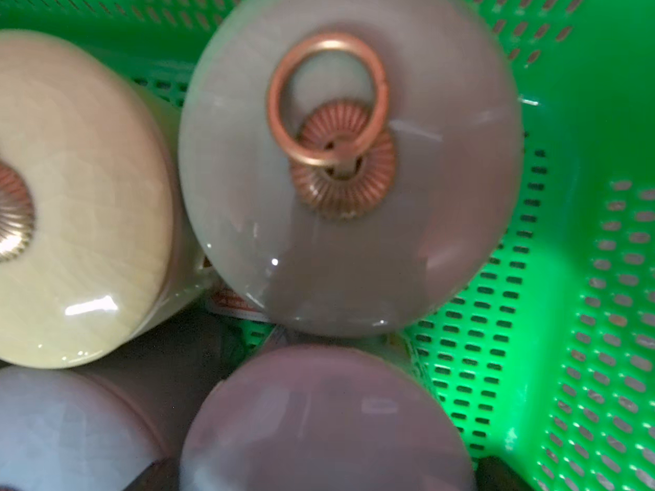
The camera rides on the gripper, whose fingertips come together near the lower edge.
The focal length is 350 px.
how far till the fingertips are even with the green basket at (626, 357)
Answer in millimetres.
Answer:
39 millimetres
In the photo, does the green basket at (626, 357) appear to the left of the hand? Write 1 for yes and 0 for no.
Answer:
0
